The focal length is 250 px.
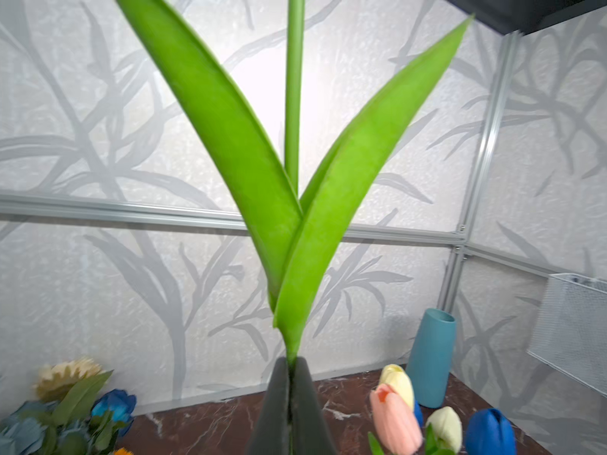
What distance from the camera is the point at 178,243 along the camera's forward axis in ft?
1.667

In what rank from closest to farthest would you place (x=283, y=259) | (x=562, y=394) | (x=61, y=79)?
(x=283, y=259) < (x=61, y=79) < (x=562, y=394)

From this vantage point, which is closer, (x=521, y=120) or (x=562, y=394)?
(x=562, y=394)

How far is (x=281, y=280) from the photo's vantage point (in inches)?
3.48

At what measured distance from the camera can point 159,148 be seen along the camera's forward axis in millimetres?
460

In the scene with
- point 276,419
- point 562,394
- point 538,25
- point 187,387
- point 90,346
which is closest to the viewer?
point 276,419

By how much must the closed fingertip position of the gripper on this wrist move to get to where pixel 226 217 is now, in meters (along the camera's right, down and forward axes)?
(-0.150, -0.070, 0.408)

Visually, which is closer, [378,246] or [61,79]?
[61,79]

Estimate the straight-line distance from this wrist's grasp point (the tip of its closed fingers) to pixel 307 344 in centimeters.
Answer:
65.5

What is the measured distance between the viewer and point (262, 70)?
509mm

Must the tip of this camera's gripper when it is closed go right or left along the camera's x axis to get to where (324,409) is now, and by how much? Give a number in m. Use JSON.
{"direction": "right", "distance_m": 0.052}

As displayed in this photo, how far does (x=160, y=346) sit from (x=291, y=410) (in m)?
0.585

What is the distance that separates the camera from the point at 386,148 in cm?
7.8

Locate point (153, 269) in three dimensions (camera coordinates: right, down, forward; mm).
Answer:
(-301, 79, 496)

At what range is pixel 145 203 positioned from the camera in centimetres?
46.7

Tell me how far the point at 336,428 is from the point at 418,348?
0.275 metres

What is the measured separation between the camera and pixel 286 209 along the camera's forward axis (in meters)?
0.080

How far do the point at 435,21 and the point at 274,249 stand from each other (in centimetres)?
82.5

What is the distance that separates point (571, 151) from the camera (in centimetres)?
64.5

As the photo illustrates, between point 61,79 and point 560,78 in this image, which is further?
point 560,78

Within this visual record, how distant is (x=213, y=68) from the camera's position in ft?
0.215

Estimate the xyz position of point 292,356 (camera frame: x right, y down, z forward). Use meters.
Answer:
(-0.004, 0.043, 0.091)

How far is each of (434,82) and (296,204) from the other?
0.053 metres

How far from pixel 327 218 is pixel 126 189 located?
1.643 ft

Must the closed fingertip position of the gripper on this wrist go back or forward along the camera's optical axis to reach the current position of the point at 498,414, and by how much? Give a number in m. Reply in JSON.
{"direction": "forward", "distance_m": 0.130}

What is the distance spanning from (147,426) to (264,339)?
27.6 centimetres

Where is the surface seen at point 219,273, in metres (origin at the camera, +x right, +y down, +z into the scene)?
(-0.187, 0.096, 0.558)
